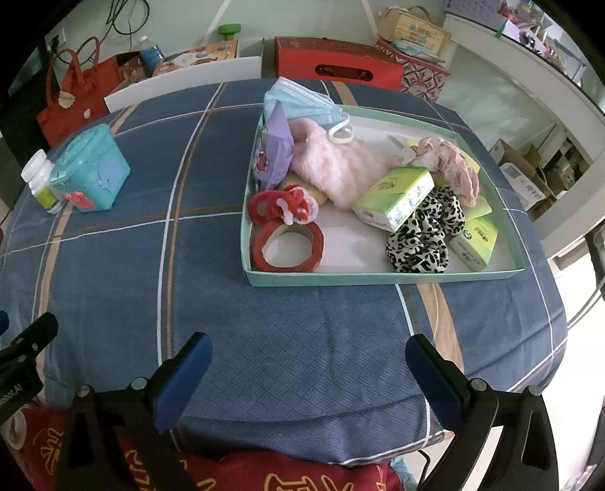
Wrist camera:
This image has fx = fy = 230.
Range to the blue face mask located at (299, 99)?
(a) 21.5 cm (b) 38.3 cm
-> a
At what distance from the camera does the pink scrunchie located at (449, 162) appear?
(a) 16.6 cm (b) 10.1 cm (c) 27.2 cm (d) 44.8 cm
-> a
The red scrunchie located at (291, 203) is how far from the camera?
(a) 8.4 cm (b) 15.9 cm (c) 30.4 cm (d) 57.9 cm
-> b
